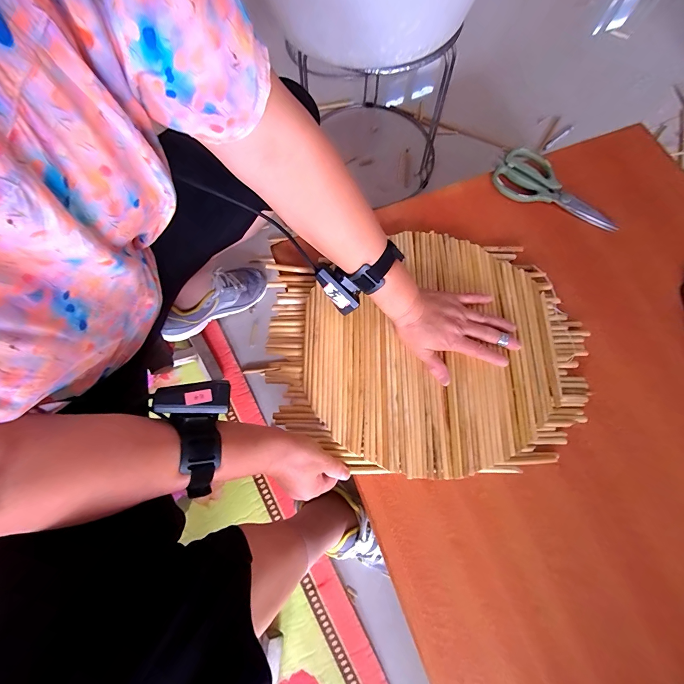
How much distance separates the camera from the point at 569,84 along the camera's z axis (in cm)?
125.5

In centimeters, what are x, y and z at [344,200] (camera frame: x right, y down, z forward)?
(0.2, -13.9, 32.0)

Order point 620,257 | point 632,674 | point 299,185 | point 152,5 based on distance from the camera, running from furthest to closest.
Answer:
point 620,257
point 632,674
point 299,185
point 152,5

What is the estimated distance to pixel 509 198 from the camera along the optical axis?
0.550 m

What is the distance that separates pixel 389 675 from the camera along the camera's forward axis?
0.544 metres

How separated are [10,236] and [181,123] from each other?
0.132 m

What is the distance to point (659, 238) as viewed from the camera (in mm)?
516

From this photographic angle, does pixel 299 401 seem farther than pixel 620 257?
No

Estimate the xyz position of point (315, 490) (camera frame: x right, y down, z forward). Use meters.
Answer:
(-0.031, 0.175, 0.384)

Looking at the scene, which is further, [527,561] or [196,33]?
[527,561]

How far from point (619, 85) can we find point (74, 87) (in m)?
1.695

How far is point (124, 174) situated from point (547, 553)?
0.568 meters

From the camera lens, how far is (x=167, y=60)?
0.629 feet

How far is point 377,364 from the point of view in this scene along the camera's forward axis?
441 mm

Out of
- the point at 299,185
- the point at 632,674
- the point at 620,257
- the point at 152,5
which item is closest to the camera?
the point at 152,5

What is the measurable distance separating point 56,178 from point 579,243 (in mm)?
644

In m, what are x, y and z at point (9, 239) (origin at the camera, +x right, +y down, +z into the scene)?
(-0.173, -0.053, 0.169)

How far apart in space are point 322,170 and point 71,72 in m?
0.178

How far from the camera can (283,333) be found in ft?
1.557

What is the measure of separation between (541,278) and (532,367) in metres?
0.144

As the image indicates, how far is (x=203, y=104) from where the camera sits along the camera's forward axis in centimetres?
21.8

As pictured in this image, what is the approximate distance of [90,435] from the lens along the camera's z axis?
258 mm
